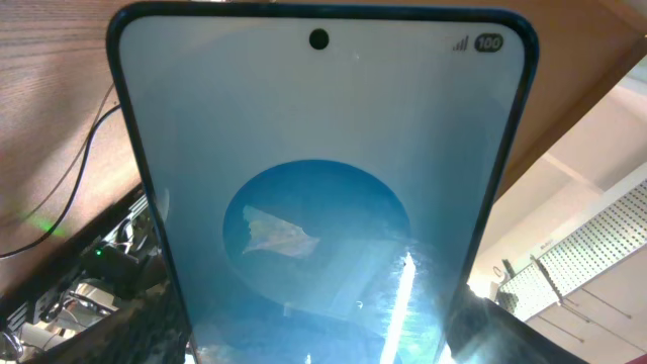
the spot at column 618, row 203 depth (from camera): 6.9 feet.
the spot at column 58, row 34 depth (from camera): 0.9 feet.
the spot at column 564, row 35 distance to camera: 2.4 feet.
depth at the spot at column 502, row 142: 0.2 feet.
